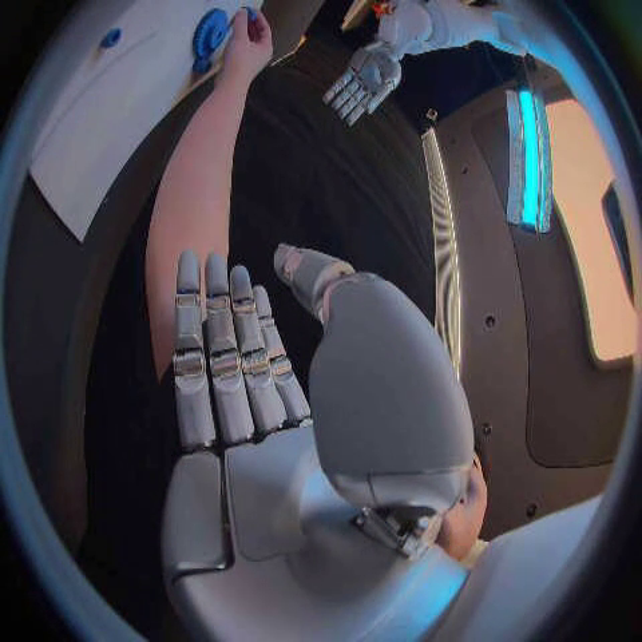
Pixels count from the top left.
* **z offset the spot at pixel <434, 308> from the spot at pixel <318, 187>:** 0.62 meters.
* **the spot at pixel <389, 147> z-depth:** 1.24 meters.
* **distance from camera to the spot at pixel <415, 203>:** 1.40 meters.
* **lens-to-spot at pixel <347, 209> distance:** 0.93 meters.
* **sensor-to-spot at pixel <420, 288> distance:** 1.33 meters.
